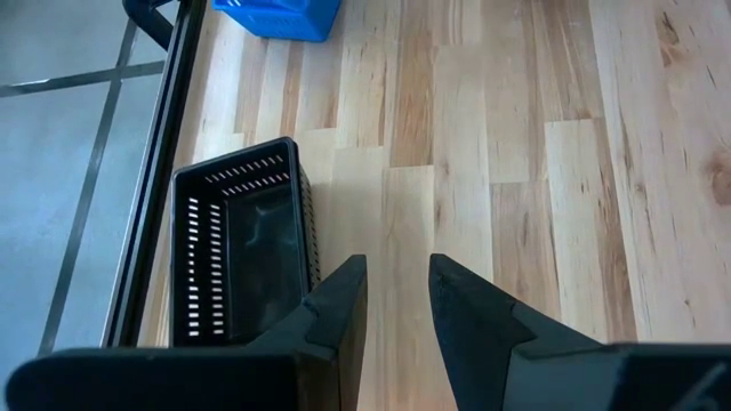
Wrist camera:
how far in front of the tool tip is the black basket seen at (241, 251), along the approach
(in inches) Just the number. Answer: 7.7
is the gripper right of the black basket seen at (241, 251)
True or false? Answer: true
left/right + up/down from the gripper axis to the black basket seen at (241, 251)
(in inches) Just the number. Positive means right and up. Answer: -4.8, -3.6
